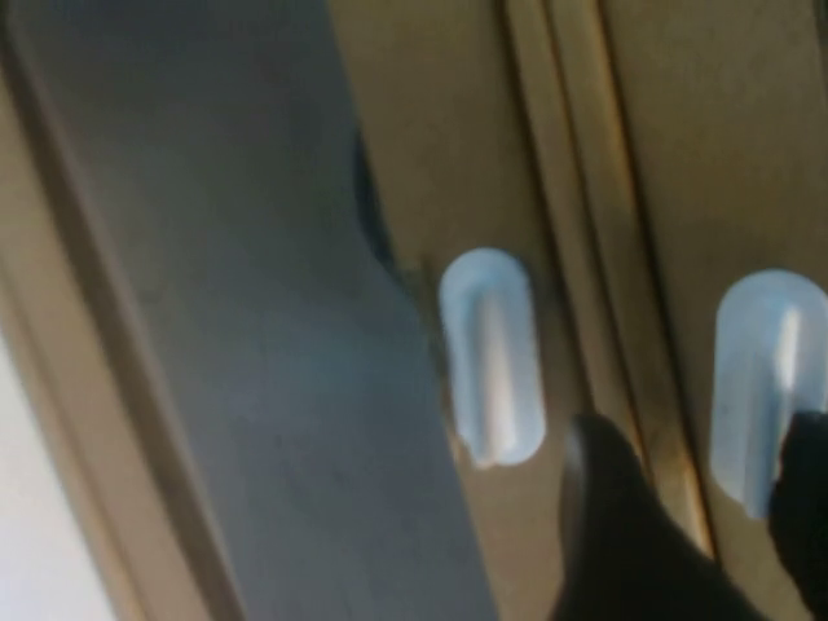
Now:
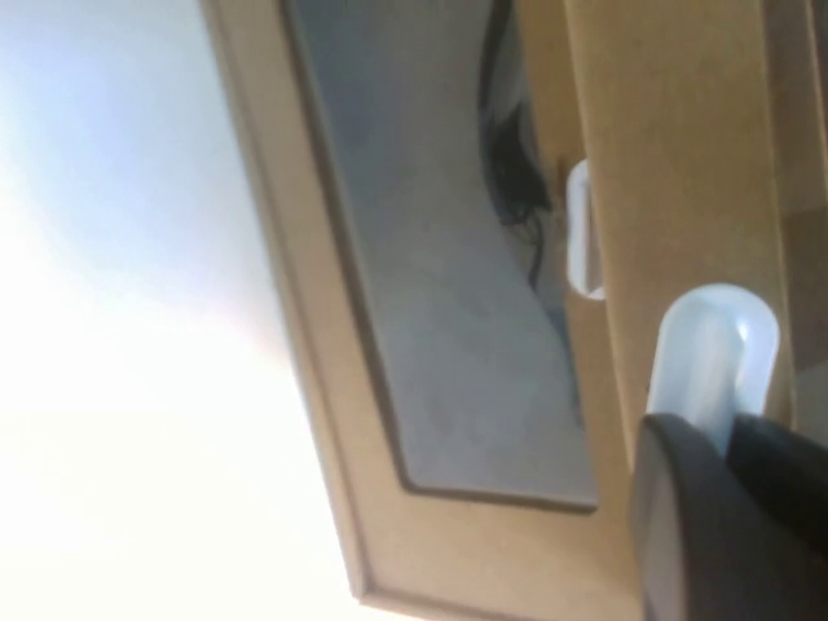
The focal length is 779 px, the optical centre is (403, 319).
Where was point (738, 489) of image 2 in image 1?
on the gripper
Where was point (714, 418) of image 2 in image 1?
moved
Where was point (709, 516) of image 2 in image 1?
on the gripper
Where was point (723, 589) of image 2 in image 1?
on the gripper
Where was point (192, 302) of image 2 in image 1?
out of view
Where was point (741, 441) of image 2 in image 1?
on the gripper
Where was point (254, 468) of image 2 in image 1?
out of view
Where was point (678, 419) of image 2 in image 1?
on the gripper
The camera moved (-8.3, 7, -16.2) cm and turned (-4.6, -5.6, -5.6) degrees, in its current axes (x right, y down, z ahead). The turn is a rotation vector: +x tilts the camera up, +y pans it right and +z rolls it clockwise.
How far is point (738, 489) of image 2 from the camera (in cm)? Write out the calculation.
Match in image 1: it moves with the camera, so can't triangulate
Estimated depth ≈ 7.9 cm
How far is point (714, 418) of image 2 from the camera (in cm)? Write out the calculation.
Match in image 1: it moved, so can't triangulate
Estimated depth ≈ 11.2 cm
